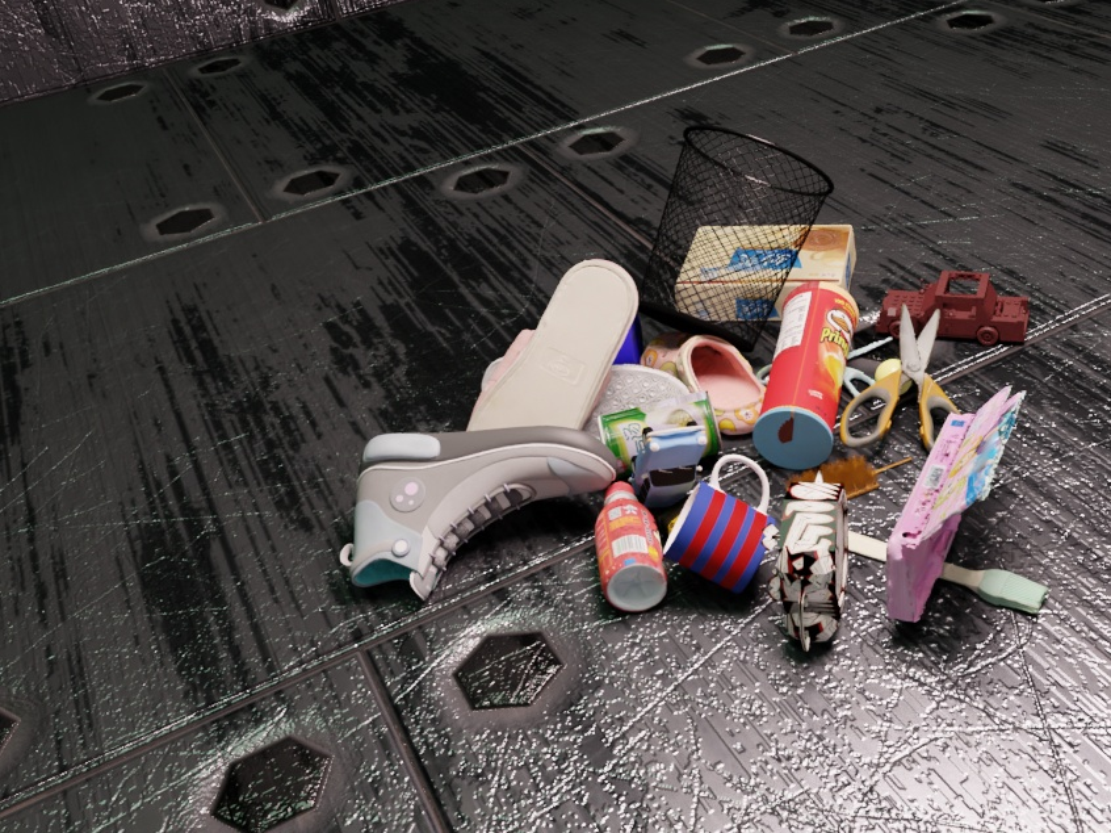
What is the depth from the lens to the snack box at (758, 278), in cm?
151.8
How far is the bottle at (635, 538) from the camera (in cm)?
112.0
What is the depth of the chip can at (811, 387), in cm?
128.0
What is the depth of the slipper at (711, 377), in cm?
133.0
